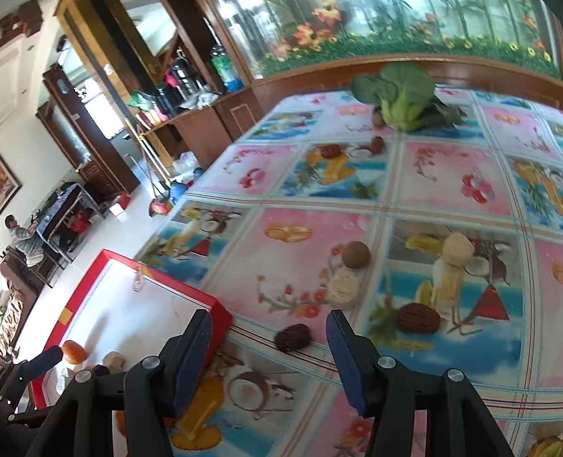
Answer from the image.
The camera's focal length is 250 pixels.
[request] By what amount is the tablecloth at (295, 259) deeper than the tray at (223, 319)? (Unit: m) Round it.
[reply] 0.04 meters
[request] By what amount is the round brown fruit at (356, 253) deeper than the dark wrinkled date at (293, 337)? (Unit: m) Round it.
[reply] 0.03 meters
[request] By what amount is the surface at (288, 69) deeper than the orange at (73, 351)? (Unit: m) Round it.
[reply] 0.94 meters
